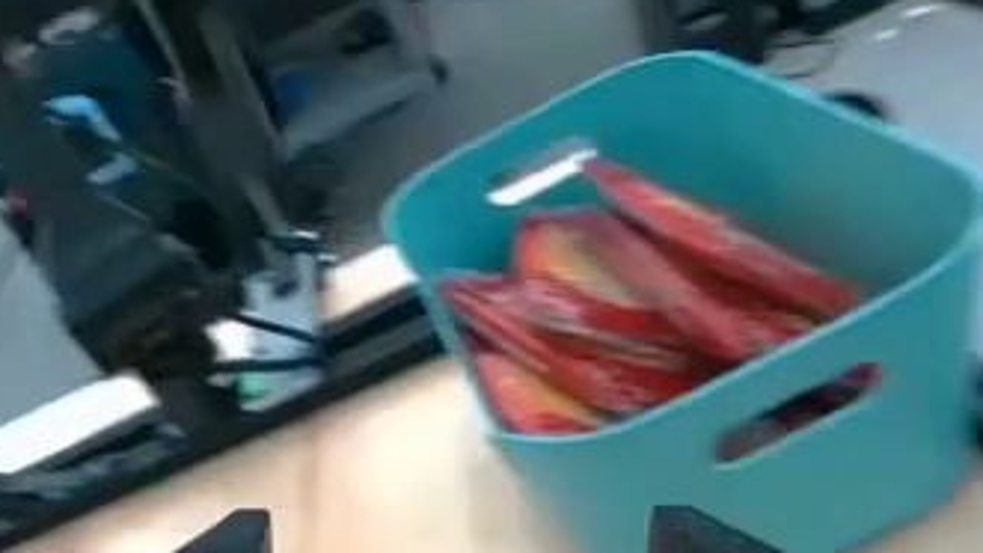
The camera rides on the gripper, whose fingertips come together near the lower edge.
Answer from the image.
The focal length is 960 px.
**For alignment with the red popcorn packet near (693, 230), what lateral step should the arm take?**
11.9 cm to the right

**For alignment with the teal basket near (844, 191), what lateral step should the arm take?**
18.6 cm to the right

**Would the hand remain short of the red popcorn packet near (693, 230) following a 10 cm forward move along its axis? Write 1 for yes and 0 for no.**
1

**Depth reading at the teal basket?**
39.3 cm

